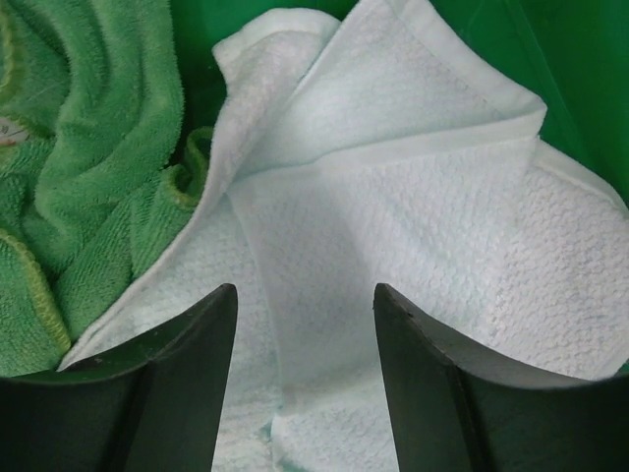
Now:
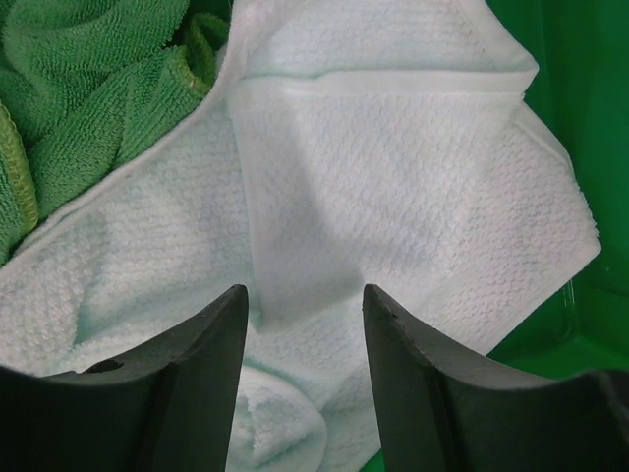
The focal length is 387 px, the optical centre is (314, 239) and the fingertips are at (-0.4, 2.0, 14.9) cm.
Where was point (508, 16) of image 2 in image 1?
[505, 62]
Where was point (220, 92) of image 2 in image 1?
[209, 202]
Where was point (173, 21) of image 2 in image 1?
[167, 146]
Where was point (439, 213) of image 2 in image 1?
[467, 277]
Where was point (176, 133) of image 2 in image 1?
[176, 244]
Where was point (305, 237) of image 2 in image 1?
[326, 320]
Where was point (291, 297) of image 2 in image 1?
[322, 387]
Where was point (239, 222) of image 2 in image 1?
[258, 312]
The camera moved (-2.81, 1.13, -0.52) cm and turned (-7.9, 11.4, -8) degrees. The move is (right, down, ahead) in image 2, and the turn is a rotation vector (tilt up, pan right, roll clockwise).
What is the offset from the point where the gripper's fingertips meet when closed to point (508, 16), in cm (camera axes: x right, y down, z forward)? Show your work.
Same point in image 1: (505, 62)
Lens distortion: small
Corrected for the turn = (505, 62) rotated by (7.9, -11.4, 8) degrees = (452, 34)
Disparity in x = 452 - 508 = -56 px
Pixels from centre = 452 - 314 = 138 px
Depth = (focal length * move right - pixels from centre * move ahead) / disparity = (387 * (-2.81) - 138 * (-0.52)) / (-56) = (-1087.47 - (-71.76)) / (-56) = -1015.71 / (-56) = 18.1 cm
Right of the camera ≈ 9.2 cm
Down from the camera ≈ -10.6 cm
Offset = (right, down, depth) - fingertips = (9.2, -10.6, 18.1) - (-0.4, 2.0, 14.9) = (9.6, -12.6, 3.2) cm
Would closing now pinch that exact spot? no
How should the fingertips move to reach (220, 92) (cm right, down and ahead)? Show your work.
Same point in image 1: (209, 202)
Lens distortion: small
Corrected for the turn = (209, 202) rotated by (7.9, -11.4, 8) degrees = (127, 120)
Disparity in x = 127 - 220 = -93 px
Pixels from centre = 127 - 314 = -187 px
Depth = (focal length * move right - pixels from centre * move ahead) / disparity = (387 * (-2.81) - (-187) * (-0.52)) / (-93) = (-1087.47 - 97.24) / (-93) = -1184.71 / (-93) = 12.7 cm
Right of the camera = (x - centre x) * depth / focal length = (220 - 314) * 12.7 / 387 = -3.1 cm
Down from the camera = (y - centre y) * depth / focal length = (92 - 239) * 12.7 / 387 = -4.8 cm
Offset = (right, down, depth) - fingertips = (-3.1, -4.8, 12.7) - (-0.4, 2.0, 14.9) = (-2.7, -6.8, -2.2) cm
Would closing now pinch that exact spot? no
